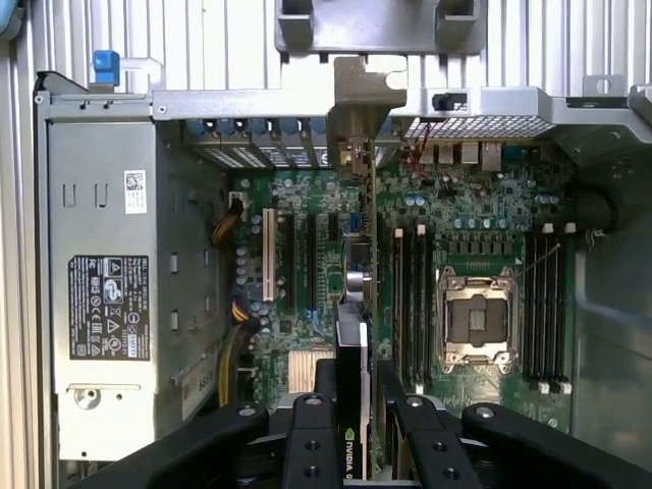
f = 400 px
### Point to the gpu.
(356, 307)

